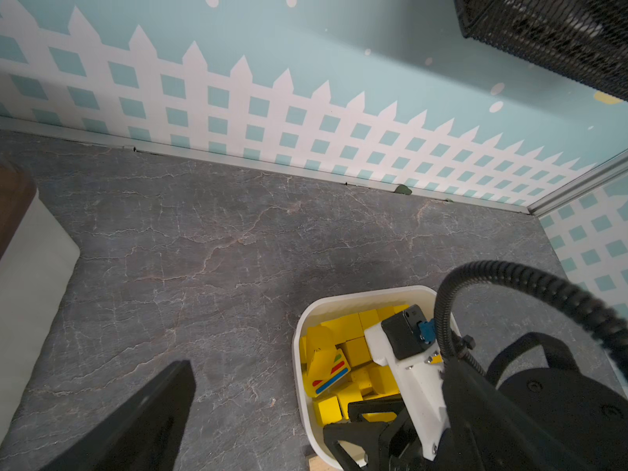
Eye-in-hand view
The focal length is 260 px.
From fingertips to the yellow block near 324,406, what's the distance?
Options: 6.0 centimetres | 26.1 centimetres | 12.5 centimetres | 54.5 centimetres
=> 26.1 centimetres
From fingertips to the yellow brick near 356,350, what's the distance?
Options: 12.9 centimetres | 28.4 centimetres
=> 28.4 centimetres
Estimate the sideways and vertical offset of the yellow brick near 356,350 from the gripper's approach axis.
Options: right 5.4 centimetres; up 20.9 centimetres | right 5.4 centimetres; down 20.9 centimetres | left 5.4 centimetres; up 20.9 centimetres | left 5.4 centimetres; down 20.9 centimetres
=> right 5.4 centimetres; down 20.9 centimetres
